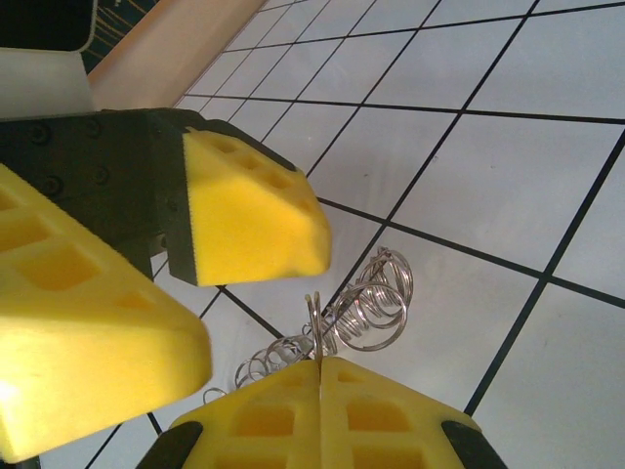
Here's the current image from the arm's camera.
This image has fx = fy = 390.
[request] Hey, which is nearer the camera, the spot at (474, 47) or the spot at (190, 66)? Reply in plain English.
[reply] The spot at (474, 47), I think.
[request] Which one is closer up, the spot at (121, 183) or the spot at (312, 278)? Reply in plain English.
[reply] The spot at (121, 183), it seems.
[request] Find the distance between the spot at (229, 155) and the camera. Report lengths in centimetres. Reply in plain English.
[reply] The depth is 12.4 cm.
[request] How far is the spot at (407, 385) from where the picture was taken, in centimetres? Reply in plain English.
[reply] Maybe 19.0 cm.
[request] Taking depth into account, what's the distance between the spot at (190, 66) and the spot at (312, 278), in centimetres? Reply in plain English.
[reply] I'd say 57.1 cm.
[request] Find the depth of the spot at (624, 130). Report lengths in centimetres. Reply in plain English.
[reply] The camera is 20.2 cm from the spot at (624, 130).
